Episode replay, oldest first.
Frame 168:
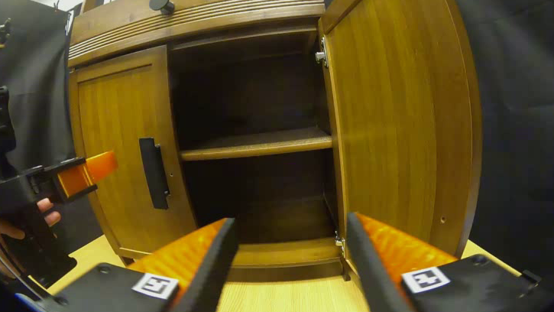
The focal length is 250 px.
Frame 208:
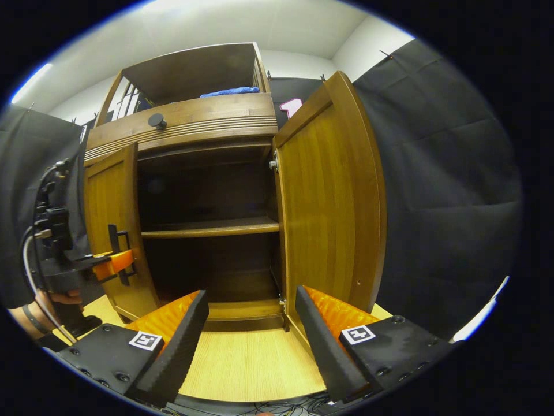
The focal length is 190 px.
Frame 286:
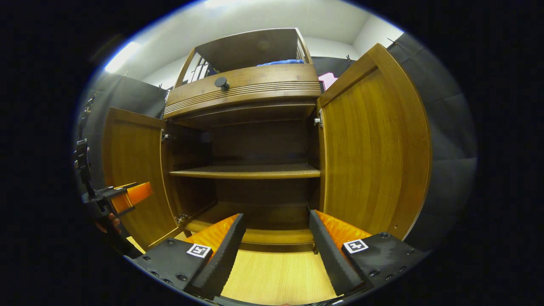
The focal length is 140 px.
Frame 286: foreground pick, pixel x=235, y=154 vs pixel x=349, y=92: pixel x=349, y=92
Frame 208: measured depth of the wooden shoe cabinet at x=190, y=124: 36.9 centimetres
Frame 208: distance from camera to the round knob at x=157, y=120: 31.6 centimetres
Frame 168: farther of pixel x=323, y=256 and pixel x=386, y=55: pixel x=323, y=256
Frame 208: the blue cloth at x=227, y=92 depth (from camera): 42.2 centimetres
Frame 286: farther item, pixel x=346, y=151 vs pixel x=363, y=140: pixel x=346, y=151
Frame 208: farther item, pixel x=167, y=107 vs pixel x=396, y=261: pixel x=396, y=261
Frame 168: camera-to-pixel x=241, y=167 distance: 81.9 centimetres
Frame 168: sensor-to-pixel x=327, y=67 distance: 34.7 centimetres
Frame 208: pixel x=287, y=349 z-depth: 37.6 centimetres
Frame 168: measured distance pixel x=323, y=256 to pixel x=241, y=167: 43.4 centimetres
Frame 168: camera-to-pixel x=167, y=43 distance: 37.3 centimetres
